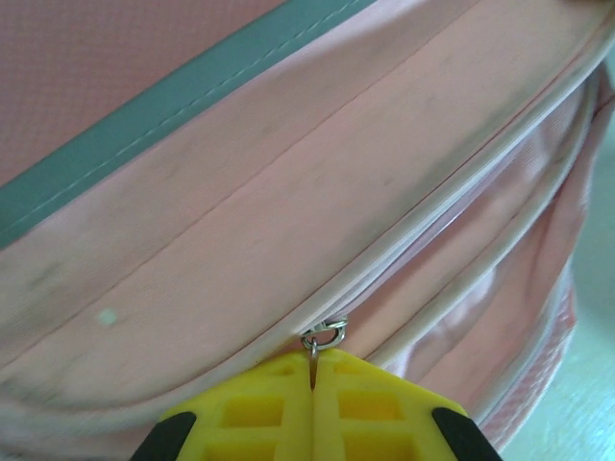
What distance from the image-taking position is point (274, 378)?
76mm

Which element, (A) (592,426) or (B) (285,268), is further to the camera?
(A) (592,426)

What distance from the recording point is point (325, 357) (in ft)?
0.28

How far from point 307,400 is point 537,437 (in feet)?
0.73

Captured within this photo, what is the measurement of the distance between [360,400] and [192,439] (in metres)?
0.03

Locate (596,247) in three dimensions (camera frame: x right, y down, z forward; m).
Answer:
(0.194, 0.012, 0.252)

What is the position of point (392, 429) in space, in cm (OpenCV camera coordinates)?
(1.3, 3.1, 5.9)

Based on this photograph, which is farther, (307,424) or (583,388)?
(583,388)

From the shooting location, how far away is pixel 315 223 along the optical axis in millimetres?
100

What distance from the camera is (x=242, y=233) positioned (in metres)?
0.10

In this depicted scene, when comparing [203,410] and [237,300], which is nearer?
[203,410]

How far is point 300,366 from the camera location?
8.0cm

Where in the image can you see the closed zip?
[437,213]

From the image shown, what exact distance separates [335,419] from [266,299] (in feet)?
0.12

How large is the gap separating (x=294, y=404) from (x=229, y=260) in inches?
1.62

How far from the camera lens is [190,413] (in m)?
0.06

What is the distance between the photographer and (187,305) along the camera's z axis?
0.09 meters

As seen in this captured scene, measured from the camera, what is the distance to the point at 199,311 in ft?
0.30
